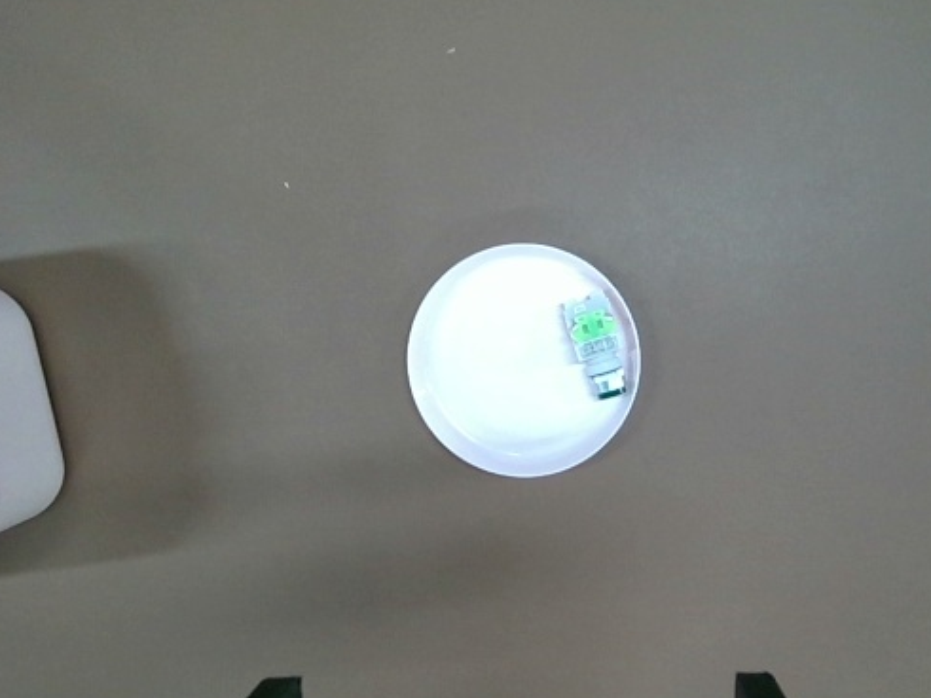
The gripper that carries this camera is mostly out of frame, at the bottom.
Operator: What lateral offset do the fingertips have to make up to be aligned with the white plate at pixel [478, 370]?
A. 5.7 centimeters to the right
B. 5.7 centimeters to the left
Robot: B.
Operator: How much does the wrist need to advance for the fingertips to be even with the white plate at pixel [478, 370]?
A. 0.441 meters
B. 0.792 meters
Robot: A.
